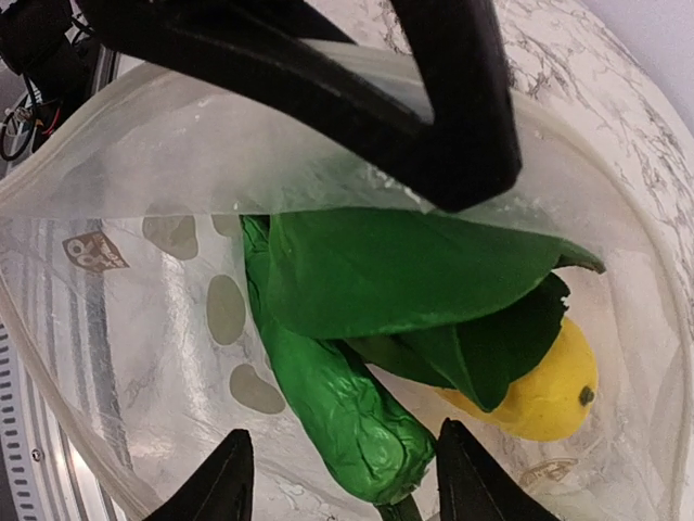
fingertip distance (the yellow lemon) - 71 mm
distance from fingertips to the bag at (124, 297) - 232 mm
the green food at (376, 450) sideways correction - right 9 mm
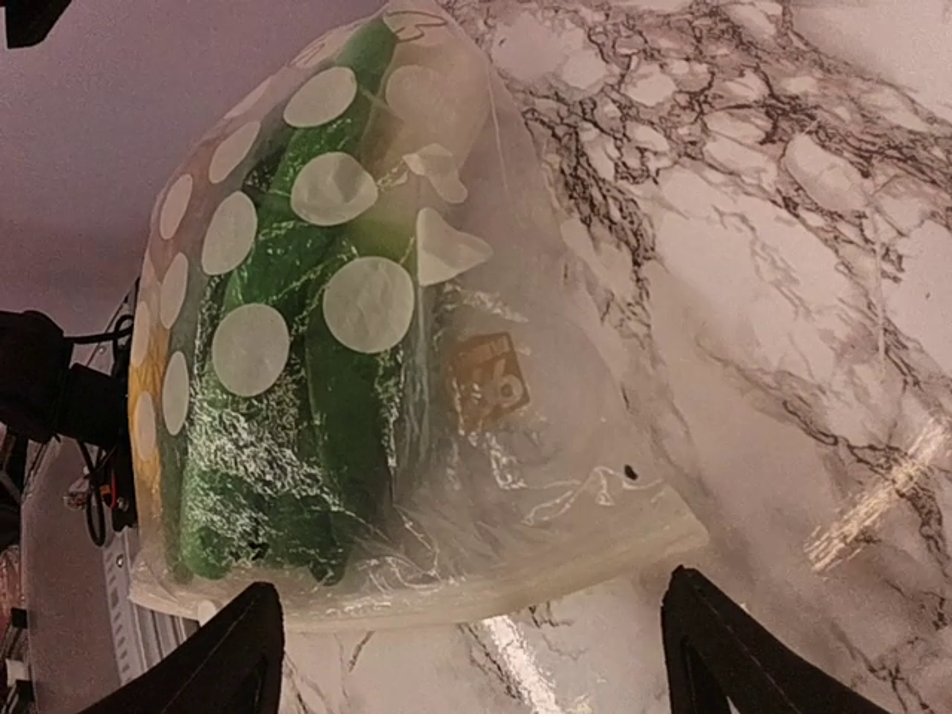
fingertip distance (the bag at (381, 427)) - 71 mm
